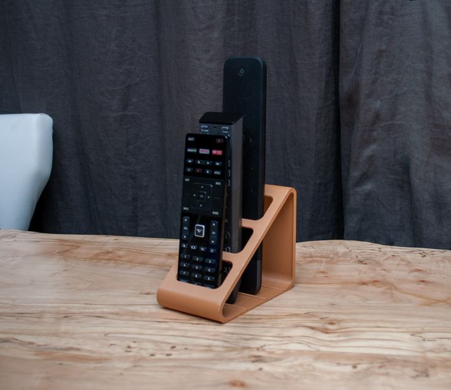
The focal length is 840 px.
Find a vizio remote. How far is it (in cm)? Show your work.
Location: (203, 210)
Endpoints: (199, 284), (207, 135)
Size in the image = √((207 − 199)² + (284 − 135)²) = 149 px
Real size ≈ 15.4 cm
Distance = focal length × real size / size in the image = 840 × 15.4 / 149 = 86.8 cm
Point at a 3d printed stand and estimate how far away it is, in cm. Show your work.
Location: (272, 264)
Endpoints: (191, 313), (295, 220)
Size in the image = √((295 − 191)² + (313 − 220)²) = 140 px
Real size ≈ 14.8 cm
Distance = focal length × real size / size in the image = 840 × 14.8 / 140 = 88.8 cm
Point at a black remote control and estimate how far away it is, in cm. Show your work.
Location: (254, 145)
Endpoints: (245, 57), (256, 292)
Size in the image = √((256 − 245)² + (292 − 57)²) = 235 px
Real size ≈ 24.7 cm
Distance = focal length × real size / size in the image = 840 × 24.7 / 235 = 88.3 cm
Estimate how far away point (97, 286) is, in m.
0.928
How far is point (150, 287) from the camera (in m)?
0.924
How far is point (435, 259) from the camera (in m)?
0.981
